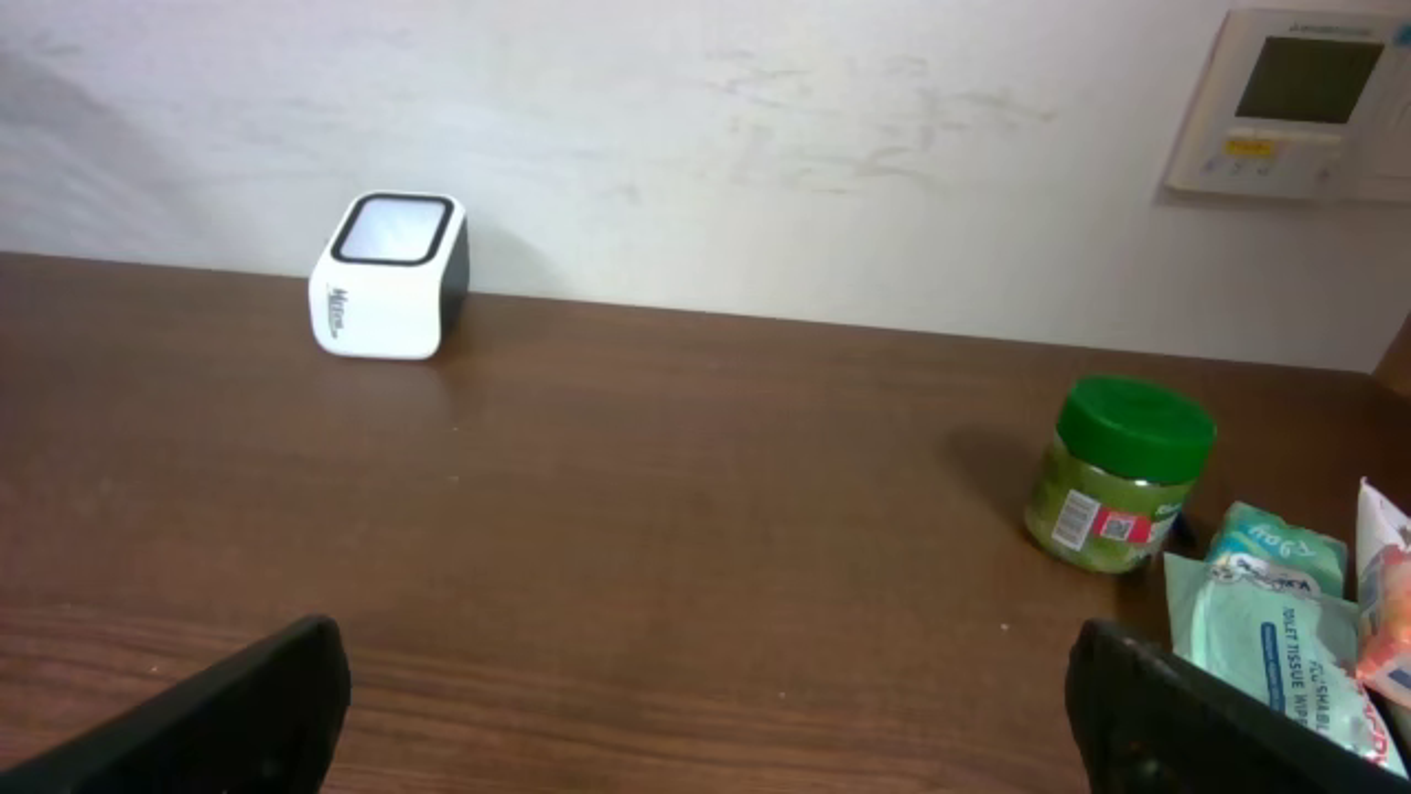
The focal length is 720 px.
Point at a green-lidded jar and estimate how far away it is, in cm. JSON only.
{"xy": [1123, 468], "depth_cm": 34.1}
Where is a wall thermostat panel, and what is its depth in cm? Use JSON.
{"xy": [1306, 100], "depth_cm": 52.2}
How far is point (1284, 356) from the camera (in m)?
0.622
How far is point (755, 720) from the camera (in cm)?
28.0
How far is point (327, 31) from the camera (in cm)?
54.1
